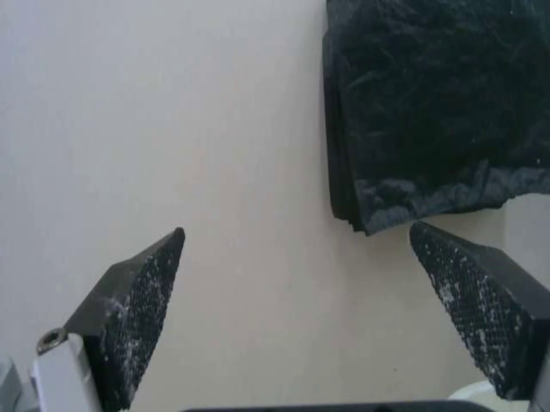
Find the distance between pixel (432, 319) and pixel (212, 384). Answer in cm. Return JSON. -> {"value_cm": 44.1}
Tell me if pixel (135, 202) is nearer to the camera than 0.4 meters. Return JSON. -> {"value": false}
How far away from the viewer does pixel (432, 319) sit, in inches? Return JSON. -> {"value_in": 20.8}
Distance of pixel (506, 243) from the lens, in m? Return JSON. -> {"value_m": 0.501}
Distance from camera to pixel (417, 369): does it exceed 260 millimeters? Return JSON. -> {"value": true}
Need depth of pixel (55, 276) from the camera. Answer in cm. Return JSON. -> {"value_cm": 51.7}
